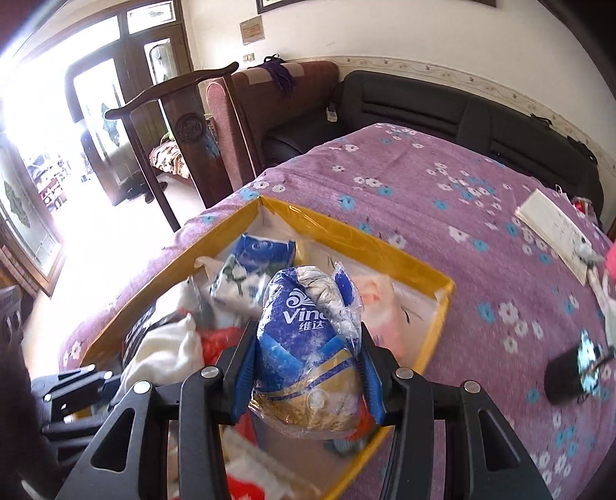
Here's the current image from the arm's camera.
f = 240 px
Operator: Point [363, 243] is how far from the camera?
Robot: 220 mm or so.
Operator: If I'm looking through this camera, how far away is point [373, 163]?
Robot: 389 mm or so.
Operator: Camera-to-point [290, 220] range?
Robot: About 264 mm from the camera.
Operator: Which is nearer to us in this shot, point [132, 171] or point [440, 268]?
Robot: Point [440, 268] sits closer.
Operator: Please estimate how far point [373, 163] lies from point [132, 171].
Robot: About 3070 mm, straight-line.
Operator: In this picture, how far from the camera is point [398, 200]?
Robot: That's 315 mm.
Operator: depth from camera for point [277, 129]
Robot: About 1213 mm from the camera.
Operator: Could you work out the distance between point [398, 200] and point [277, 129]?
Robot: My estimate is 1177 mm.
